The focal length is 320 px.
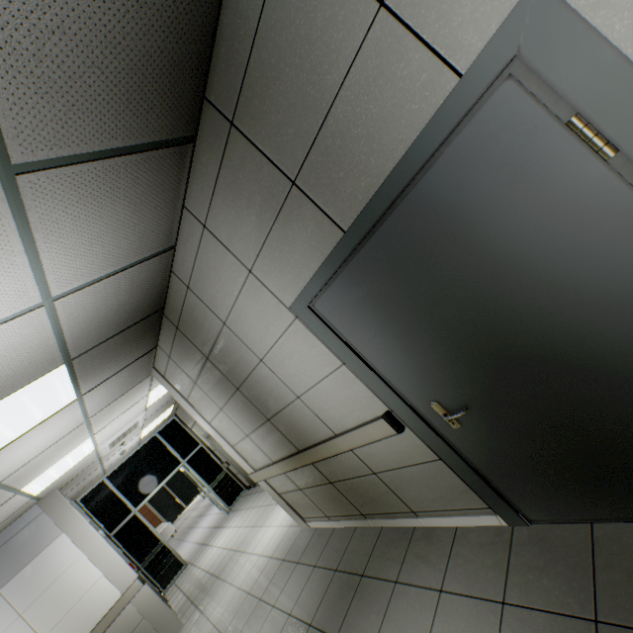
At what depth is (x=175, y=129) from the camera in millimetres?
1781

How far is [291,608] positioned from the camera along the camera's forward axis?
3.46 meters

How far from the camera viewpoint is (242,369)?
10.7 feet

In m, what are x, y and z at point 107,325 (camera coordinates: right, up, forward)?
(-1.86, -0.08, 2.82)

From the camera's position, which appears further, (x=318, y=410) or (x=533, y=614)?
(x=318, y=410)

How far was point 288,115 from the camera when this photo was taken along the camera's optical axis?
158 centimetres

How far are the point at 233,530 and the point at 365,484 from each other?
6192 millimetres

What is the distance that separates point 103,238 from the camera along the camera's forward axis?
1.99m

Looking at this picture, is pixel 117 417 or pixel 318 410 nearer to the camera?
pixel 318 410

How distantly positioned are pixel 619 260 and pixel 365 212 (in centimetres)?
102

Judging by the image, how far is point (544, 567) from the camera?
1862 millimetres

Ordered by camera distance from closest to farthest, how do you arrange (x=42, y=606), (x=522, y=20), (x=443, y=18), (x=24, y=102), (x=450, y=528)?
1. (x=522, y=20)
2. (x=443, y=18)
3. (x=24, y=102)
4. (x=450, y=528)
5. (x=42, y=606)

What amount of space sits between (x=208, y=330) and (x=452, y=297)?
2434 mm

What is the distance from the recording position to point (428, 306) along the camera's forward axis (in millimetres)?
1684

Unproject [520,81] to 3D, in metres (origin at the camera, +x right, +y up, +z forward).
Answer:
(0.69, 0.79, 1.07)

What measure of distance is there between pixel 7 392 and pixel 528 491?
376 cm

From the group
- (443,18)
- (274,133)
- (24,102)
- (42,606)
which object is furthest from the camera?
(42,606)

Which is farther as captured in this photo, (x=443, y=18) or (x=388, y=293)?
(x=388, y=293)

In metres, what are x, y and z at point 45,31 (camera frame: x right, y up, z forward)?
(-0.92, 0.96, 1.07)

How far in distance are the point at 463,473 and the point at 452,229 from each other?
1722 mm

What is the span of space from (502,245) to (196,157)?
1882mm

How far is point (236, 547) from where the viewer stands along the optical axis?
21.2 ft

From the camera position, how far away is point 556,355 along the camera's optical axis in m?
1.46
